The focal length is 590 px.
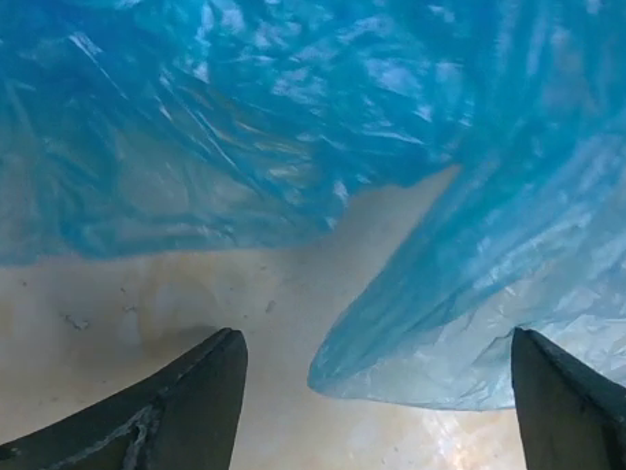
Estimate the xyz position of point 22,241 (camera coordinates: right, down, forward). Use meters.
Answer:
(-0.063, 0.002, 0.136)

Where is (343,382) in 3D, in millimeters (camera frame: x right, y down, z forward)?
(9, 44, 173)

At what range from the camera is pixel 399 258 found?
0.581 ft

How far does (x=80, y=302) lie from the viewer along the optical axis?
14.2 cm

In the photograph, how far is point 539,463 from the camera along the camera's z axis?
0.12 m

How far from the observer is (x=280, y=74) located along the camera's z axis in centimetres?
15.8

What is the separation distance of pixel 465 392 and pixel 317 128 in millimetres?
100

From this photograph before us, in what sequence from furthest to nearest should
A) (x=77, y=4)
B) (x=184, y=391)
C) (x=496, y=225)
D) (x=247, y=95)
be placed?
(x=496, y=225), (x=247, y=95), (x=77, y=4), (x=184, y=391)

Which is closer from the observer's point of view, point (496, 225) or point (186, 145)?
point (186, 145)

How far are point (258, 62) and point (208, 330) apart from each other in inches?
2.76

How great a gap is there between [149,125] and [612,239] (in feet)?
0.56

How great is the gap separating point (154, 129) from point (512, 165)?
11.1 centimetres

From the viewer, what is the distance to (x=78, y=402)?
14.4cm

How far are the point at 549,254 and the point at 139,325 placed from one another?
13.6 cm

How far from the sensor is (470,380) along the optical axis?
193 mm

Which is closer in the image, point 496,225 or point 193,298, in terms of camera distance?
point 193,298

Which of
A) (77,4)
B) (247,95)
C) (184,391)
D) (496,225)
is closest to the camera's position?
(184,391)

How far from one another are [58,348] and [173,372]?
4.1 cm

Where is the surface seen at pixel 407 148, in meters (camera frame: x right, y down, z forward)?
(0.028, -0.025, 0.172)

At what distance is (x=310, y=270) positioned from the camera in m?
0.17

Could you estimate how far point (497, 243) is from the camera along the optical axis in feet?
0.61

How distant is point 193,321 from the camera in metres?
0.15

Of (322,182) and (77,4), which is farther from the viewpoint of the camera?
(322,182)
